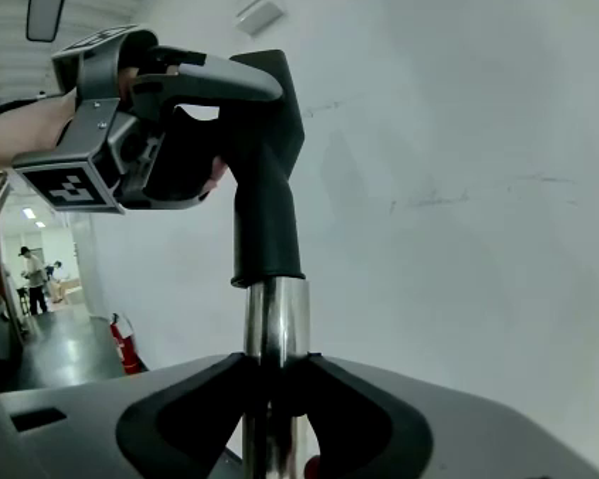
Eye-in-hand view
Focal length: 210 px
[request] Tell me how far into the scene the point at pixel <275, 347> sits, measured from the camera. In centimeters, please. Tell me briefly.
[reply] 9.6 cm from the camera.
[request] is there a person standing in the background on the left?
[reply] yes, there is
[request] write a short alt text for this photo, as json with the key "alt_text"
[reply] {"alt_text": "a hand in a grey device with a black-and-white square marker holds a black handle on a shiny metal tube, beside a pale wall"}
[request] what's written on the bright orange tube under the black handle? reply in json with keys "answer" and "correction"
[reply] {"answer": null, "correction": "the tube under the black handle is shiny silver metal, not bright orange, and no writing can be seen on it"}
